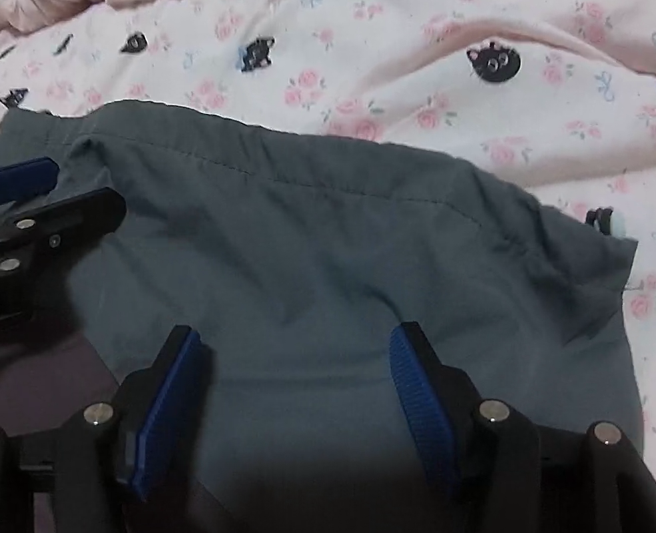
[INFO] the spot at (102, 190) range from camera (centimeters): 14.6
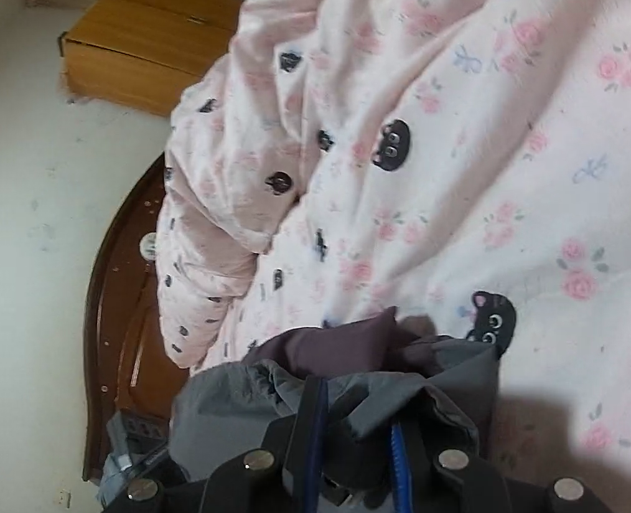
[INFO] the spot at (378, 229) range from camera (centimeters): 24.3
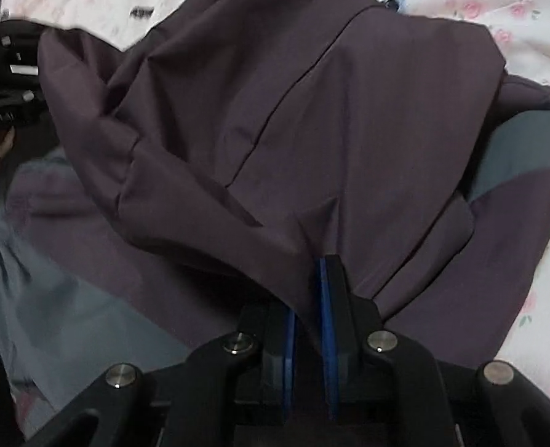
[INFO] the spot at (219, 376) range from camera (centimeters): 7.2
